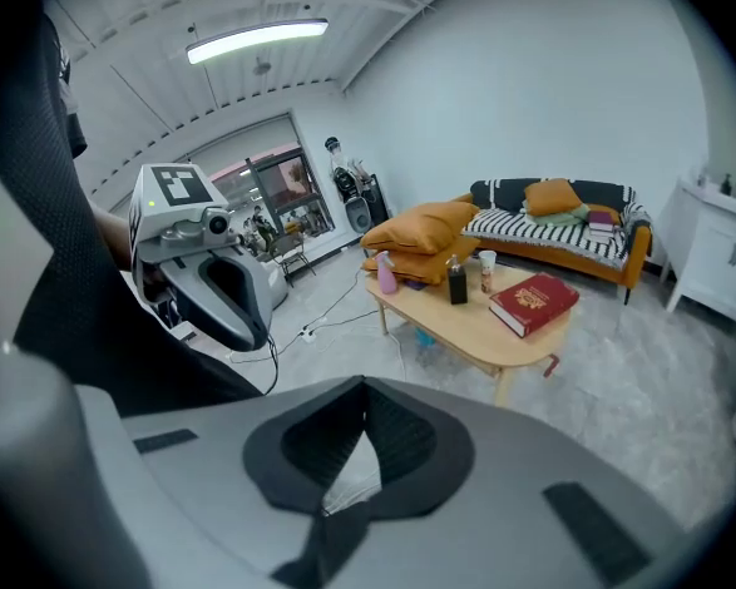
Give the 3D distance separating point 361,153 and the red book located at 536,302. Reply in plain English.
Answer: Looks like 3.63 m.
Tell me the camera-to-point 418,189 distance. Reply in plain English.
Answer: It's about 2.53 m away.
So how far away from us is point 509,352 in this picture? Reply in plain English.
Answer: Approximately 0.45 m.
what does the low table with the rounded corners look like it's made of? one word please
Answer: wood
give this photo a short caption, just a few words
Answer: robot grippers in a living room setup
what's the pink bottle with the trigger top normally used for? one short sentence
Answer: it's used for spraying liquid, like water or cleaner.
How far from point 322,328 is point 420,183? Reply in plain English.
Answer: Estimated: 2.38 m.
